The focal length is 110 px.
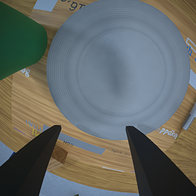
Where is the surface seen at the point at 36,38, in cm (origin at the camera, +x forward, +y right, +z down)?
(8.5, -6.1, -5.8)

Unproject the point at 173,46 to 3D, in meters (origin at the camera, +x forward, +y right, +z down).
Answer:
(0.093, 0.086, -0.060)

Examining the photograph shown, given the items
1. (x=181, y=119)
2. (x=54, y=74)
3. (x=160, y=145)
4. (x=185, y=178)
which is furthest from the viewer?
(x=160, y=145)

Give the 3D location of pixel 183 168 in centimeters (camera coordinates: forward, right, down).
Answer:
(21.2, 26.4, 22.1)

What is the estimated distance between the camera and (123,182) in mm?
228

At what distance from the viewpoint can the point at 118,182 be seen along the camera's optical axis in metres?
0.229

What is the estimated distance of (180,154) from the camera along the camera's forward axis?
181 millimetres

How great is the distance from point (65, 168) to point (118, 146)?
0.478ft

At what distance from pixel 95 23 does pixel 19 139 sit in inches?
10.05

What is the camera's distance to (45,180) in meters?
1.711

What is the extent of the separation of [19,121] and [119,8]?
0.751 ft

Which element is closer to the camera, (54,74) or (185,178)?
(185,178)

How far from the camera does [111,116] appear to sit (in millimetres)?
138

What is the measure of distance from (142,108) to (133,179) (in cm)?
22.5

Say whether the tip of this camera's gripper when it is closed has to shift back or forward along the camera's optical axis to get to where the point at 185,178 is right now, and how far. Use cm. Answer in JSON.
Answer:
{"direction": "back", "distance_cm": 7.3}

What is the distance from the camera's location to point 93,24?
0.094m

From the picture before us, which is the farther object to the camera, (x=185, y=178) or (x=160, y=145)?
(x=160, y=145)

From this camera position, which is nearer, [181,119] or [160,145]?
[181,119]

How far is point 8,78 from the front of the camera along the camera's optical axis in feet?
0.437

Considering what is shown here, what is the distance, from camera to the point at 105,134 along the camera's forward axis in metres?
0.140

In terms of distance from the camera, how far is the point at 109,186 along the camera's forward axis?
0.241 m

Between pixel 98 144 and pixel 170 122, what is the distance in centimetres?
12.5

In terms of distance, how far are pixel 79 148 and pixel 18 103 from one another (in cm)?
13.1

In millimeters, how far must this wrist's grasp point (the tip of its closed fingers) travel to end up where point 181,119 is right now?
150

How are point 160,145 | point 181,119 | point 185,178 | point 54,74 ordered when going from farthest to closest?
point 160,145 → point 181,119 → point 54,74 → point 185,178

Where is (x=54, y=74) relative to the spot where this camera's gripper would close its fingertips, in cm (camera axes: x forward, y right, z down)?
(0.5, -4.4, -5.7)

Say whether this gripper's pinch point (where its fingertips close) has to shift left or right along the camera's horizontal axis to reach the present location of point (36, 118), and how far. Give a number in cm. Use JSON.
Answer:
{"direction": "left", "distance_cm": 9.5}
